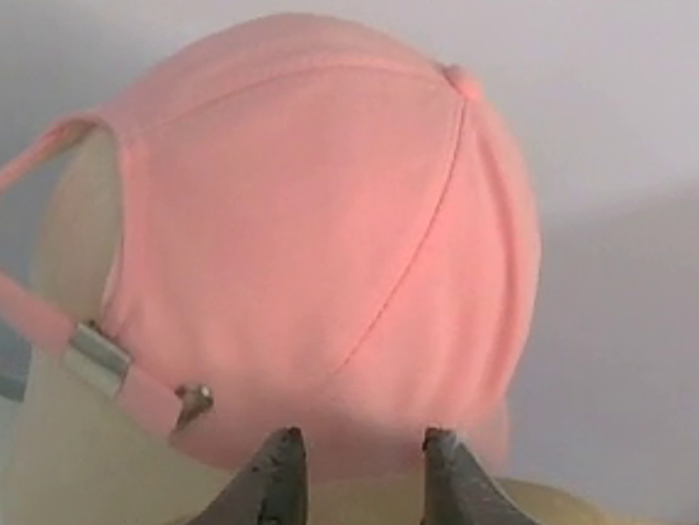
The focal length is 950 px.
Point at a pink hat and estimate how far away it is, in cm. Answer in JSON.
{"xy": [324, 273], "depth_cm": 27.4}
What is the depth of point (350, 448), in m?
0.312
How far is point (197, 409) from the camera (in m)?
0.286
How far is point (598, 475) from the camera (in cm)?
99.7
